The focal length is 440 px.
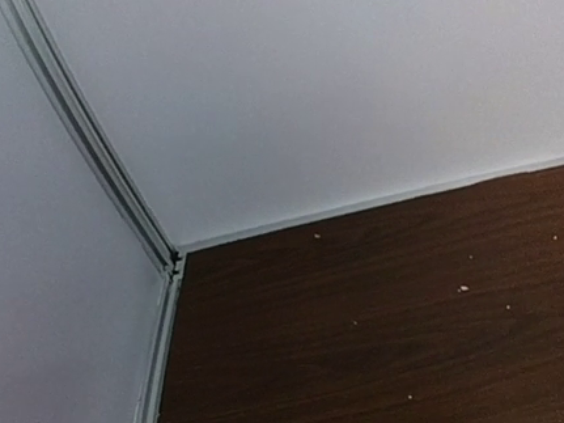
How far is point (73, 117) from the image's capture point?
0.524 meters

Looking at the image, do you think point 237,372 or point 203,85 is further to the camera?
point 203,85

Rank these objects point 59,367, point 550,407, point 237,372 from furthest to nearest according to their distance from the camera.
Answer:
point 237,372, point 59,367, point 550,407

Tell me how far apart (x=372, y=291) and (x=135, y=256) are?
347mm

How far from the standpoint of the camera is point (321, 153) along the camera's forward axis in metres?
0.591

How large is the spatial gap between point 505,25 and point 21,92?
587 millimetres

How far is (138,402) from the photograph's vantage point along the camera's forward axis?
49.2 centimetres

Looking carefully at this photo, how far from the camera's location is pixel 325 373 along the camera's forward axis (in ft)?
1.395

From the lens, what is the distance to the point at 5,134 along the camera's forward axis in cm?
41.3

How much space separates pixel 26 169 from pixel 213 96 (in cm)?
24.2

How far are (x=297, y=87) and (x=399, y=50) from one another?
0.133 m

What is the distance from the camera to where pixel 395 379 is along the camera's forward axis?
395 mm

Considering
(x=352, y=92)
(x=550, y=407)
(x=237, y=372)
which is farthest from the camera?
(x=352, y=92)

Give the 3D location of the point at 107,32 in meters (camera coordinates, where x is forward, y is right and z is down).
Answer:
(0.483, -0.213, -0.221)

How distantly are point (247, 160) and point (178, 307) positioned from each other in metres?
0.218

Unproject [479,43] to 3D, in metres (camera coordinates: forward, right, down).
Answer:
(0.487, 0.242, -0.214)

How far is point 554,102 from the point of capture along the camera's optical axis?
52.6 centimetres

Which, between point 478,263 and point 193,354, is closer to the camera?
point 478,263

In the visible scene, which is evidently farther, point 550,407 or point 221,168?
point 221,168

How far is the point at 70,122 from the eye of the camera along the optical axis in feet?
1.730

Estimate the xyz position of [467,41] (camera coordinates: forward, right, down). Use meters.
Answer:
(0.486, 0.225, -0.215)

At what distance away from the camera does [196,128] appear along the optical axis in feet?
1.861

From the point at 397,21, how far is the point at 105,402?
1.833 ft
